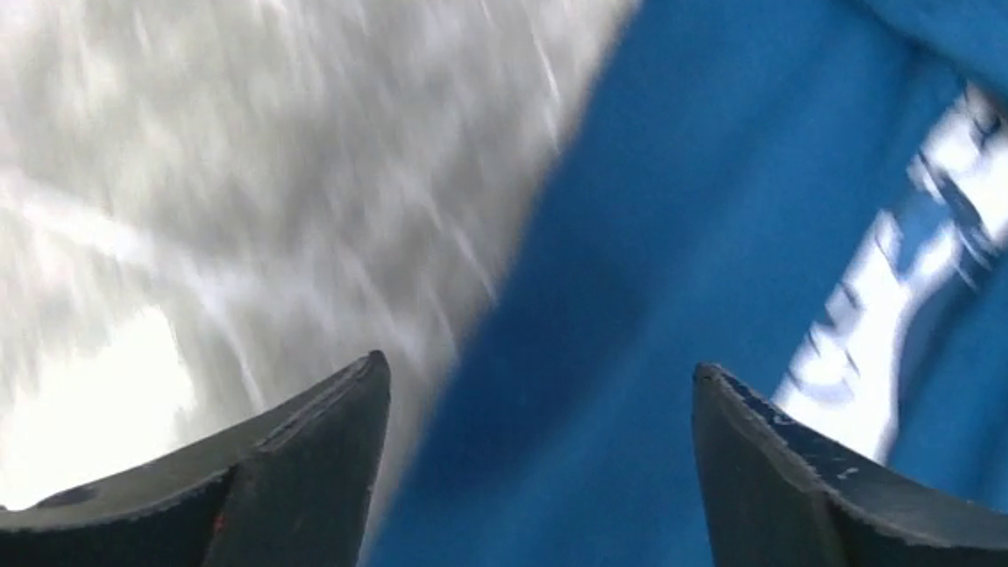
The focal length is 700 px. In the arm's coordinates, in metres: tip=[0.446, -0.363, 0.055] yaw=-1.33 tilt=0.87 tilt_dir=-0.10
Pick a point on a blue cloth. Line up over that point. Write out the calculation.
Blue cloth: at (784, 71)
Going straight down, the gripper lands at: (509, 360)
Gap right in the picture ~ 0.077 m
Gap up in the picture ~ 0.076 m
Picture right, in the arm's axes = (cos(yaw), sin(yaw)) = (cos(-1.33), sin(-1.33)) = (0.238, -0.971)
Picture up, in the arm's axes = (-sin(yaw), cos(yaw)) = (0.971, 0.238)
Move = gap right * picture right + gap up * picture up = 0.077 * (0.238, -0.971) + 0.076 * (0.971, 0.238) = (0.092, -0.057) m
Goal = tip + move = (0.446, -0.363) + (0.092, -0.057) = (0.538, -0.420) m
Length of the move = sqrt(0.092**2 + (-0.057)**2) = 0.108 m
Lined up already (within 0.02 m)? 0.108 >= 0.02, so no
